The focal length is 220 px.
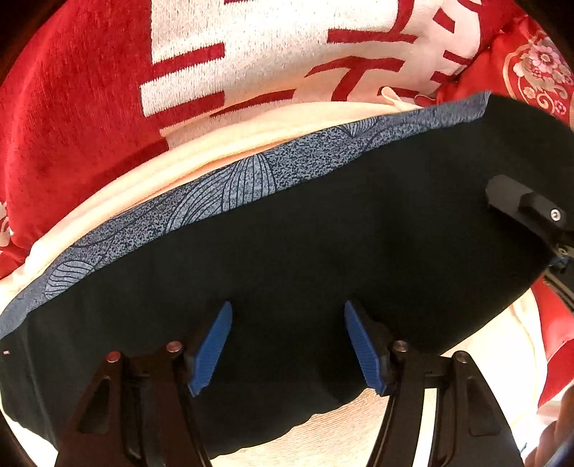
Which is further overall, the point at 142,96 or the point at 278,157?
the point at 278,157

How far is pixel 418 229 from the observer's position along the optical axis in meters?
0.141

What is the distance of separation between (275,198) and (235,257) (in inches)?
1.87

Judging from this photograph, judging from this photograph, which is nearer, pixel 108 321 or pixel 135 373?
pixel 135 373

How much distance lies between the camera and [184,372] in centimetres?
6.9

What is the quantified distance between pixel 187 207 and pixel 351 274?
4.41 inches

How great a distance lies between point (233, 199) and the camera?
142 millimetres

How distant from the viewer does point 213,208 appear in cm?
14.0

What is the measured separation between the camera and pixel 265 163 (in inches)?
5.80

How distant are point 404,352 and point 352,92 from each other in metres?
0.212

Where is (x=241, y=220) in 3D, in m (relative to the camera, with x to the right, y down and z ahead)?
(-0.032, -0.016, 0.146)

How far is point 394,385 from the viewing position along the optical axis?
0.064 meters

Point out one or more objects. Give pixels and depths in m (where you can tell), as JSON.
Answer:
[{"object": "dark pants", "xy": [323, 244], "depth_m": 0.143}, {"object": "red-and-white blanket", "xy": [251, 53]}, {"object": "cream blanket", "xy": [340, 431]}]

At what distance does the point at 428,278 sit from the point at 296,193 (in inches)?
4.35

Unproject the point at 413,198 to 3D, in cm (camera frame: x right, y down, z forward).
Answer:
(9.5, -3.5, 14.8)

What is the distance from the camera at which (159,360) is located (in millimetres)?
70

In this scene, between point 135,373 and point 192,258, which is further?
point 192,258

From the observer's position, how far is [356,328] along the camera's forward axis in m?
0.106
